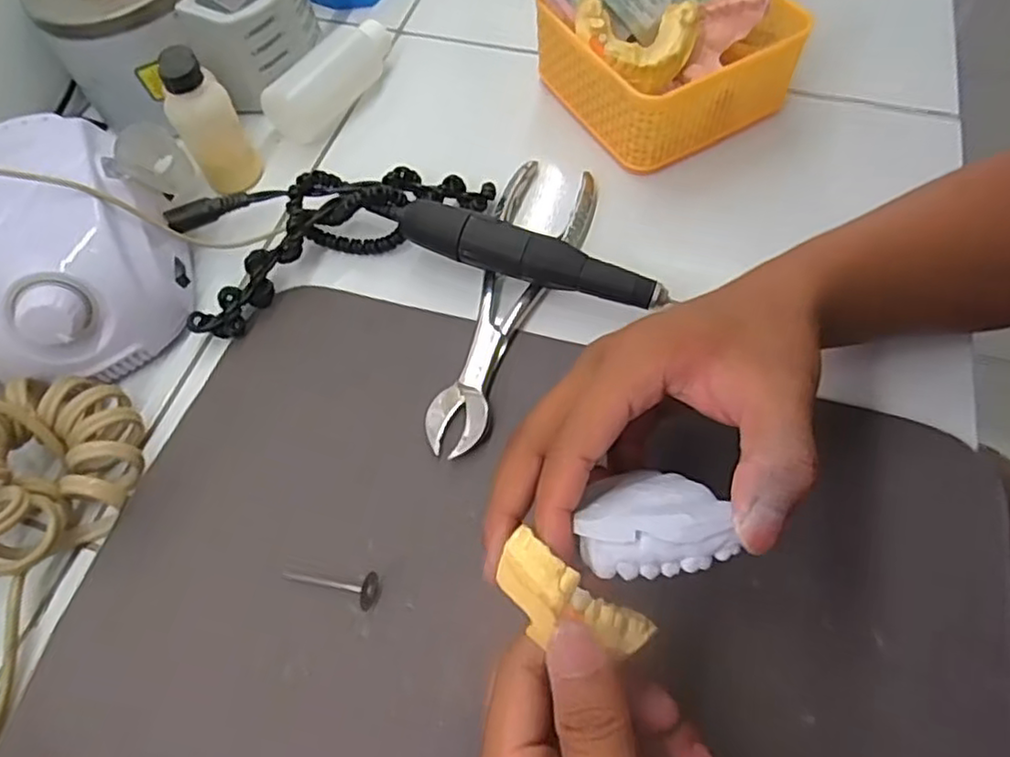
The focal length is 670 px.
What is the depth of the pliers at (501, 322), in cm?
37.4
